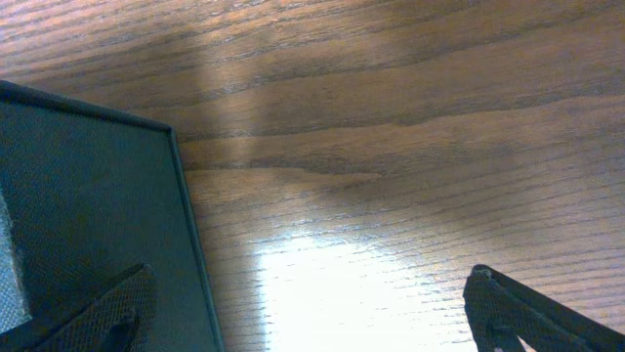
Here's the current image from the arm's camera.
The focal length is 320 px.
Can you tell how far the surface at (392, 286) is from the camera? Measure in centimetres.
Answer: 14.1 cm
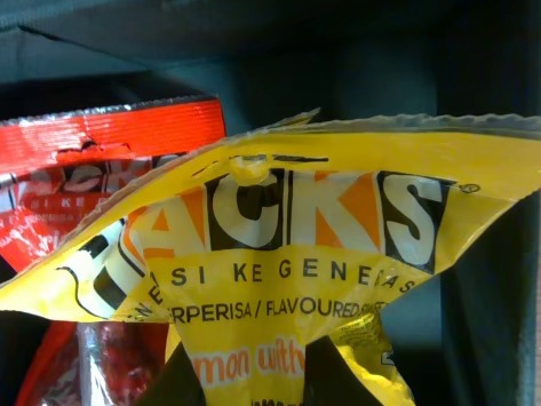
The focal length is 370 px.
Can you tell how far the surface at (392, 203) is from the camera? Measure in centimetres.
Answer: 7.5 cm
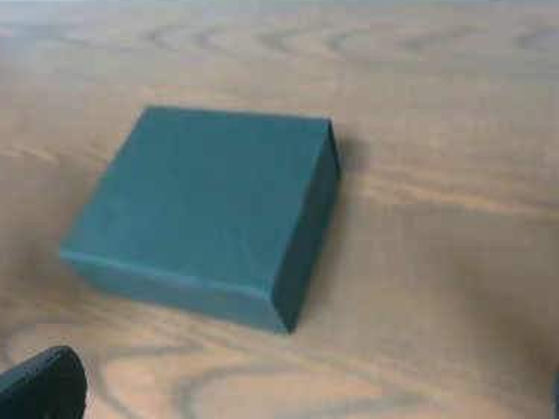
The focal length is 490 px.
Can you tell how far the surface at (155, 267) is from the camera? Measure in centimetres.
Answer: 39.8 cm
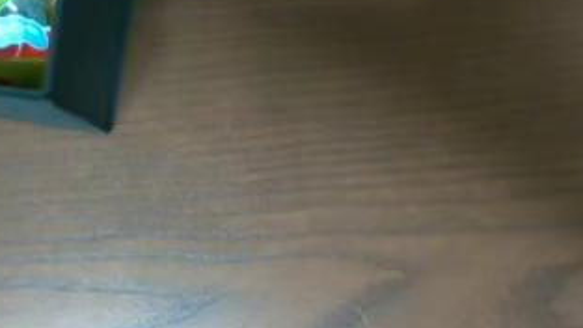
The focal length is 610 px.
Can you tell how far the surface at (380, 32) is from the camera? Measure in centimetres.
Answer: 26.9 cm
